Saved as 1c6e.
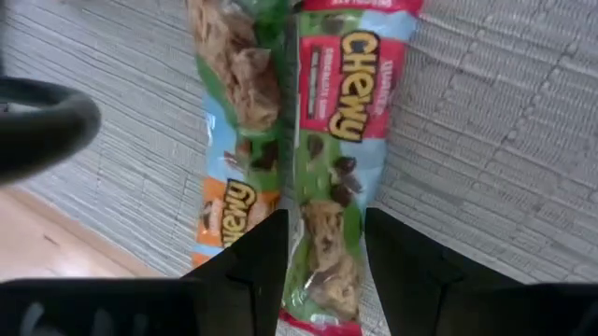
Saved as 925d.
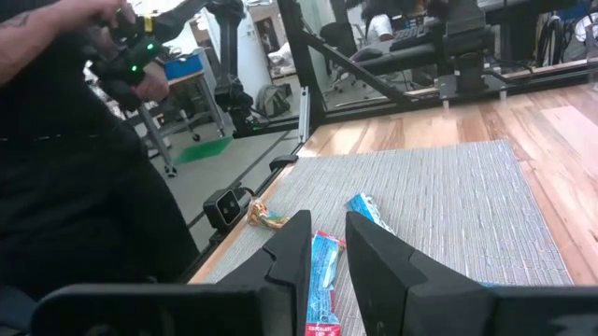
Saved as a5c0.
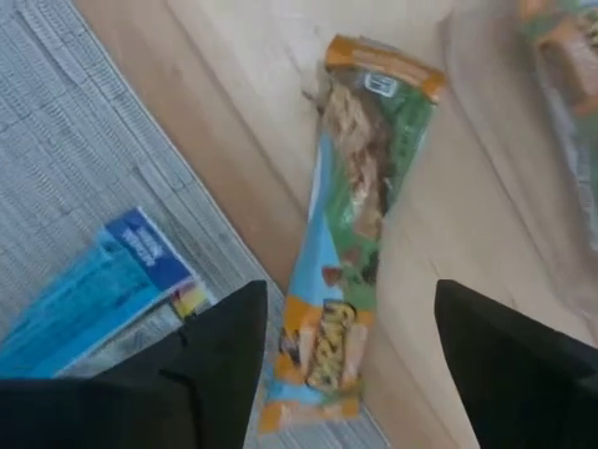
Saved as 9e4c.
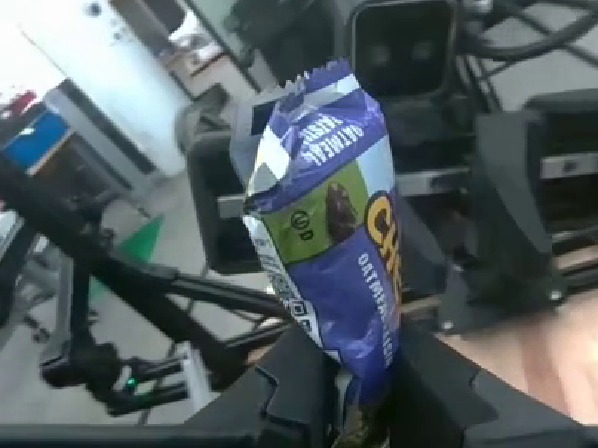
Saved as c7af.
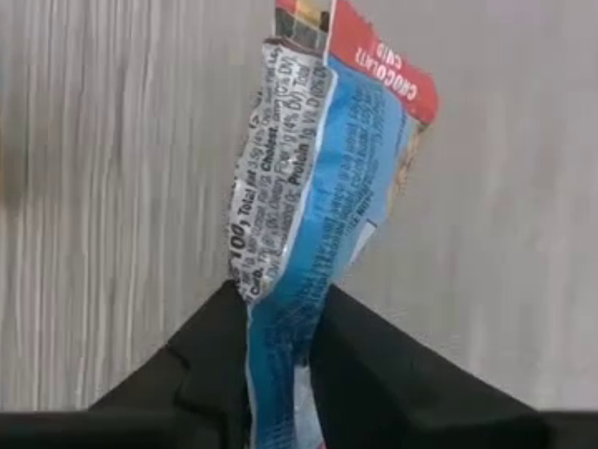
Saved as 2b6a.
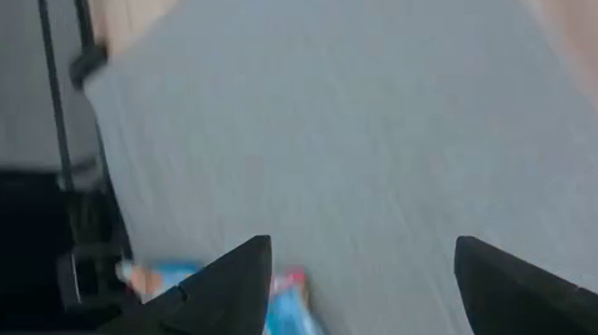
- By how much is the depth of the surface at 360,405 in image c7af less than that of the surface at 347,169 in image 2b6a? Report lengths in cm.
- 19.4 cm.
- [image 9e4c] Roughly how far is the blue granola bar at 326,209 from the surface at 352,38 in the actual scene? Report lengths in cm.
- Around 13.7 cm.
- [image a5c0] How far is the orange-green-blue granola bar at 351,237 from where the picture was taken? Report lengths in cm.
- Around 13.6 cm.
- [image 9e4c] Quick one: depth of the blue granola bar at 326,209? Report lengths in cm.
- Around 7.4 cm.
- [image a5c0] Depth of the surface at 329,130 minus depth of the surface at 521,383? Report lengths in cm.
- Around 7.1 cm.
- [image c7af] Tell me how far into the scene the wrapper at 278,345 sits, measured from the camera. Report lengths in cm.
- Around 9.0 cm.
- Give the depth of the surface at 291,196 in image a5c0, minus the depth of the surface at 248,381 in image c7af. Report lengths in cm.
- 6.2 cm.
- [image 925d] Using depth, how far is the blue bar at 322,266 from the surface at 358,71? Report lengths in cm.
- Around 52.0 cm.
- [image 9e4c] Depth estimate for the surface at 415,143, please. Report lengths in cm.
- Around 19.4 cm.
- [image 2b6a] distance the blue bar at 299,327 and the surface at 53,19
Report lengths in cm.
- Around 44.8 cm.
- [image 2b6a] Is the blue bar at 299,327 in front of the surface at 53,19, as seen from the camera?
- Yes.
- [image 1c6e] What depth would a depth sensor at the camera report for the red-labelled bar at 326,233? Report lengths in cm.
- Around 11.0 cm.
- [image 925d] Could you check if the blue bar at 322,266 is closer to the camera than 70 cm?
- Yes.
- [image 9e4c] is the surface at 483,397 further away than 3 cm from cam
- Yes.
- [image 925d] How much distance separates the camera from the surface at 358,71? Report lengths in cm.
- Around 70.0 cm.
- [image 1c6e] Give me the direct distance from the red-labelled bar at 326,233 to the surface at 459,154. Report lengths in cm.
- Around 5.6 cm.
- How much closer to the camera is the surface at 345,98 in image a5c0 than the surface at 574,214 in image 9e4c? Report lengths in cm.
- 7.3 cm.
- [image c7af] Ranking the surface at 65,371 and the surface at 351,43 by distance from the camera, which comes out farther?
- The surface at 65,371.
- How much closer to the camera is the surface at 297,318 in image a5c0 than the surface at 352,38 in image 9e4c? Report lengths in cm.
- 4.8 cm.
